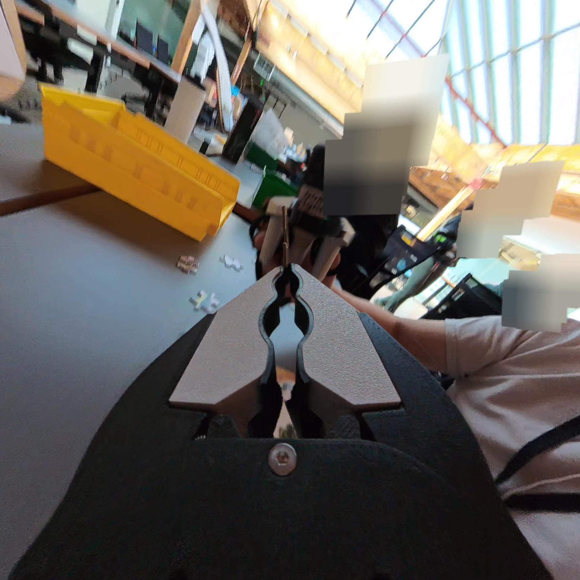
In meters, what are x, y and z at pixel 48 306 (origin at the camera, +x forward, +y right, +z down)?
(0.226, -0.225, 0.015)

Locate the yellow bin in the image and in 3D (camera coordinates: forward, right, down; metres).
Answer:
[131, 163], at (0.390, -0.254, -0.203)

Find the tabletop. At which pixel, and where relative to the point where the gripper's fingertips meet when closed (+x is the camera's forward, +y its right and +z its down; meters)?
[94,314], offset (0.093, -0.197, 0.039)

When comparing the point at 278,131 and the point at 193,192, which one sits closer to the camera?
the point at 193,192

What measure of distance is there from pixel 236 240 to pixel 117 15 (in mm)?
7587

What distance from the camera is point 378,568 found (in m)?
0.038

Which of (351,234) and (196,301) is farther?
(196,301)

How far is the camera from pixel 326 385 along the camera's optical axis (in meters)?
0.069

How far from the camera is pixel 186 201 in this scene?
424mm

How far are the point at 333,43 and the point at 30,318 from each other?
7024 millimetres

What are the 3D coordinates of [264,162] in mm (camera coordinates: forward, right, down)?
(1536, -161, -806)

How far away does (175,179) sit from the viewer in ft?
1.324

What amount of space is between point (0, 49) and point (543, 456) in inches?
26.49

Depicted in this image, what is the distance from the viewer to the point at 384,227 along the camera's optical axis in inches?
41.25

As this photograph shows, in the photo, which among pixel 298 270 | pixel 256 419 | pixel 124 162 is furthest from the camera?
pixel 124 162

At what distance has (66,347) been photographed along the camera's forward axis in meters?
0.210

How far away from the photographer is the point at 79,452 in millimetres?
168

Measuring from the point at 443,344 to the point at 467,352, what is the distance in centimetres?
3.6

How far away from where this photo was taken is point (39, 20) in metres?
1.327
